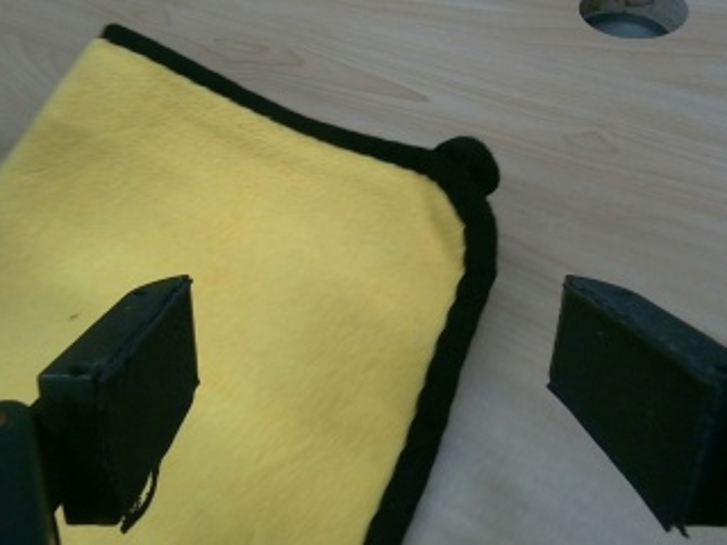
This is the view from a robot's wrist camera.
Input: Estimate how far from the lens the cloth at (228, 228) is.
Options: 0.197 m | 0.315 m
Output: 0.197 m
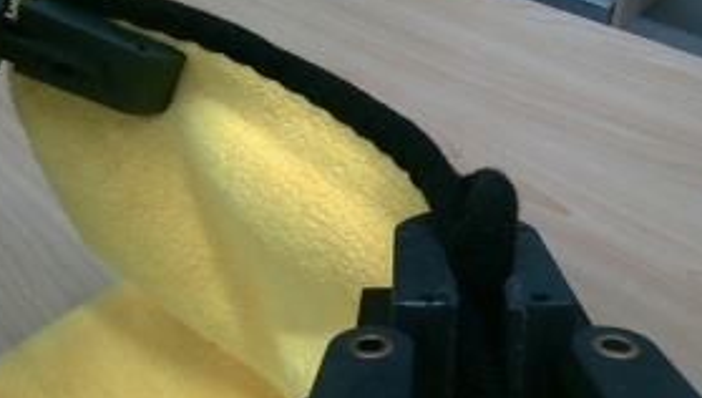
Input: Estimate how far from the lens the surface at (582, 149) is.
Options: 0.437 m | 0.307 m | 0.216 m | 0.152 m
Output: 0.307 m
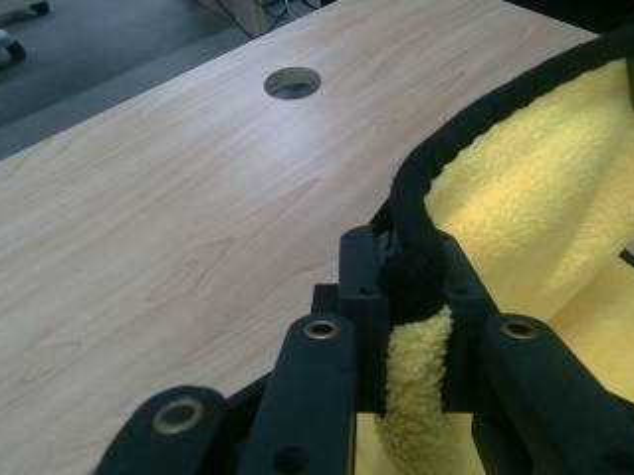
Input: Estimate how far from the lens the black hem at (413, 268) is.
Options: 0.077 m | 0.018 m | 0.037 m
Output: 0.077 m
